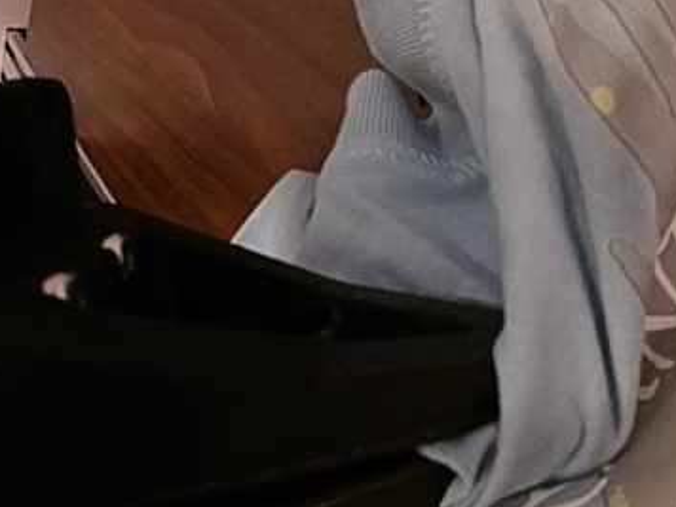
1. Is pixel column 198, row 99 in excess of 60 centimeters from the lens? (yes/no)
No.
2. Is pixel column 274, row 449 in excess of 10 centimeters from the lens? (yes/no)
No.
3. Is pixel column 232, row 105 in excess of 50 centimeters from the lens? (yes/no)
No.
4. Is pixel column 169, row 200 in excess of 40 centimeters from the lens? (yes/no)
No.
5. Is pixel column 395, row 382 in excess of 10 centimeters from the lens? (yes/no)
No.
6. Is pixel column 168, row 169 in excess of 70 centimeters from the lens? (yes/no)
No.
